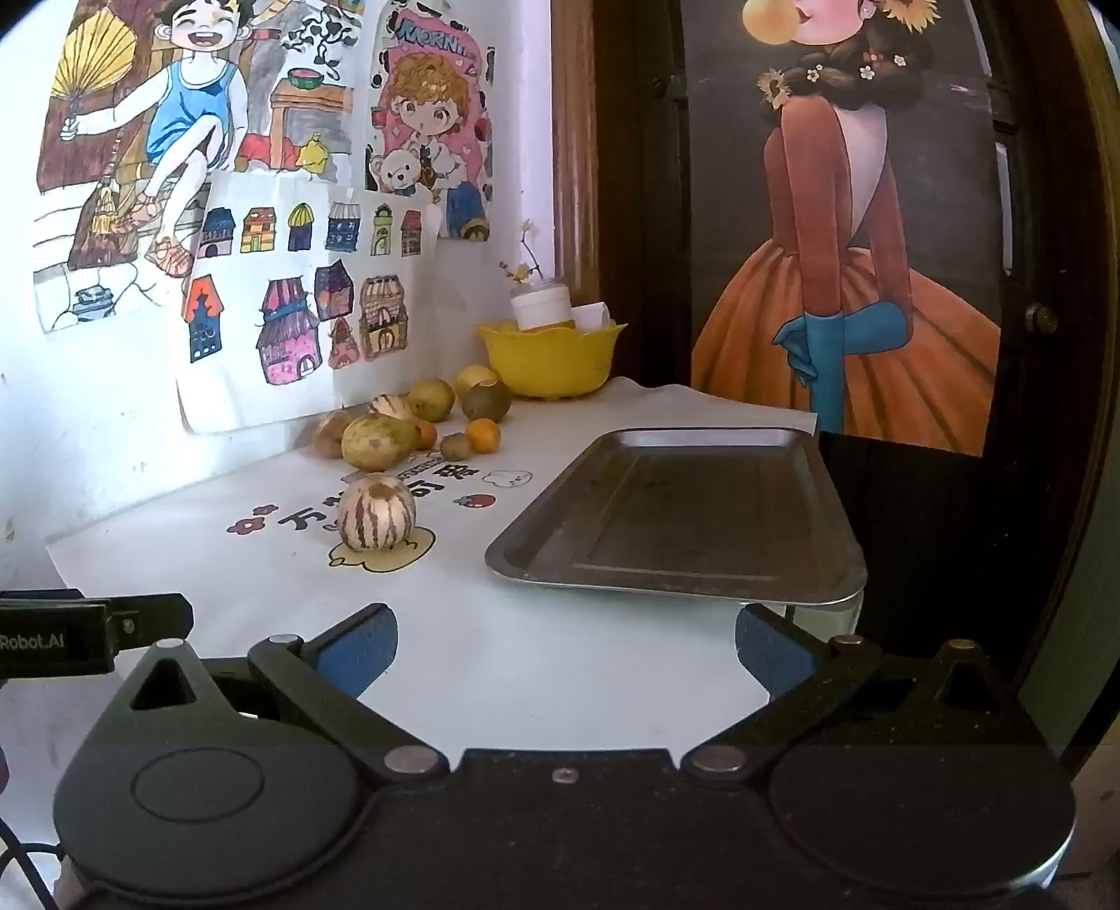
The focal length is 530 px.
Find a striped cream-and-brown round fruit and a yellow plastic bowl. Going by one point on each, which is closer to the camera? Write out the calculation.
Striped cream-and-brown round fruit: pixel (379, 507), depth ≈ 30.0 cm
Yellow plastic bowl: pixel (550, 365), depth ≈ 67.2 cm
Compare the depths: 30.0 < 67.2
Closer: striped cream-and-brown round fruit
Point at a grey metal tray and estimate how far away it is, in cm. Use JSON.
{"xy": [709, 513], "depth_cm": 35.6}
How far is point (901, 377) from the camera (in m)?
0.784
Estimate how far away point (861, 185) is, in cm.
70.1
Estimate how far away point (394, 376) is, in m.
0.624
